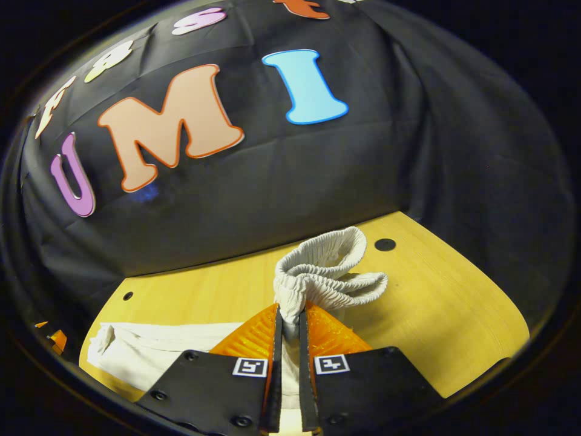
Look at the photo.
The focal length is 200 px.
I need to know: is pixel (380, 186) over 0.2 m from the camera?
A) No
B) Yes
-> B) Yes
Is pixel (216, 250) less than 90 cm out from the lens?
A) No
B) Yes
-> B) Yes
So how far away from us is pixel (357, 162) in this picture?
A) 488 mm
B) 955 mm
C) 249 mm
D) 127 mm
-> A) 488 mm
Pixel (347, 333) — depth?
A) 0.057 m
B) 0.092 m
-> B) 0.092 m
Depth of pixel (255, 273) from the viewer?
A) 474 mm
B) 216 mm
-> A) 474 mm
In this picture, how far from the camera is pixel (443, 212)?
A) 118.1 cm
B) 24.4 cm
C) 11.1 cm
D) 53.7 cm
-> D) 53.7 cm
